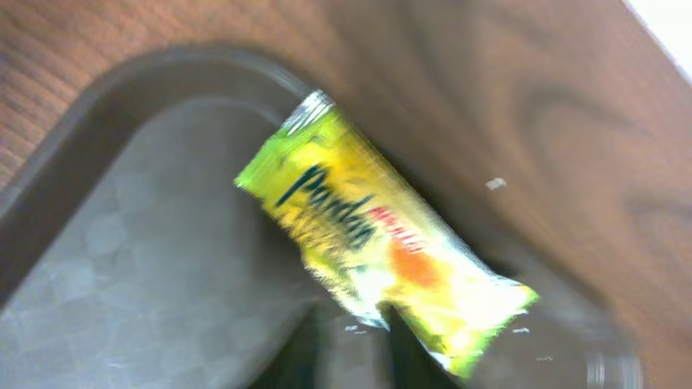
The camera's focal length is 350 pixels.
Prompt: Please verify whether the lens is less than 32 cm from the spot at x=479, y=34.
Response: yep

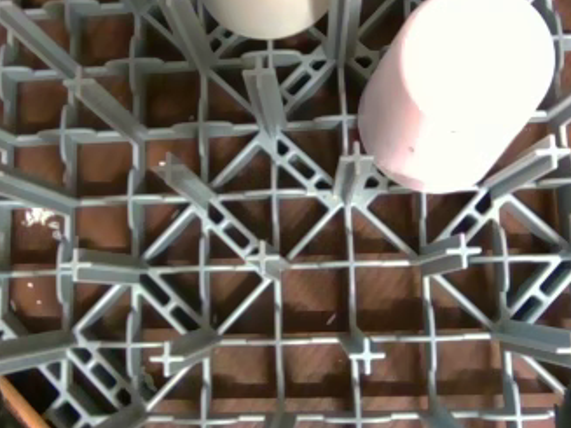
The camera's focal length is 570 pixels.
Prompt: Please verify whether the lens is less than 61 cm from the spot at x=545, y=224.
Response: yep

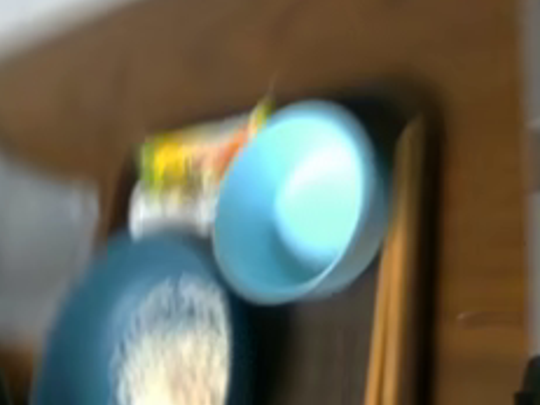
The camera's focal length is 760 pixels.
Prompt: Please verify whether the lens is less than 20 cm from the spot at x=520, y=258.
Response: nope

